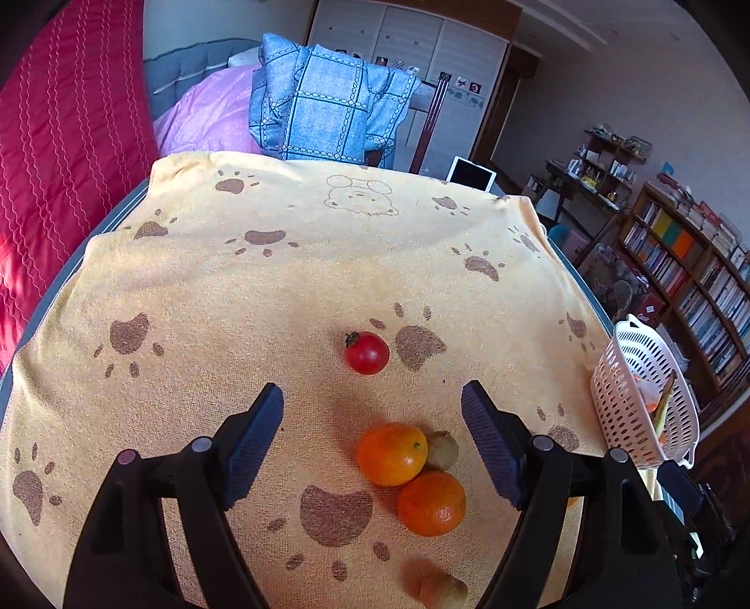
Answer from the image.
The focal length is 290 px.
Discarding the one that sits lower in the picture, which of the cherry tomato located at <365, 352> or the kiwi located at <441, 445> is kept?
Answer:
The cherry tomato
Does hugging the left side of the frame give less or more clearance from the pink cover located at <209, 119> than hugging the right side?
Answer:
Less
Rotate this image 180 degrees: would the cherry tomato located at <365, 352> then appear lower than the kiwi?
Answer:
Yes
